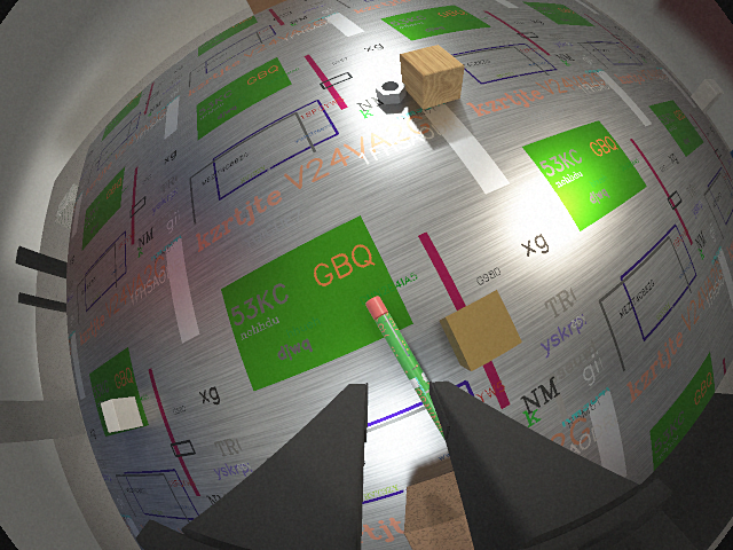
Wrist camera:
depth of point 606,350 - 16 cm.
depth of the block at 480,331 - 15 cm.
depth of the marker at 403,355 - 17 cm.
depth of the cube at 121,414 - 18 cm.
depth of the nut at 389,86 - 23 cm.
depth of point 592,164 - 19 cm.
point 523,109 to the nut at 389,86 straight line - 14 cm.
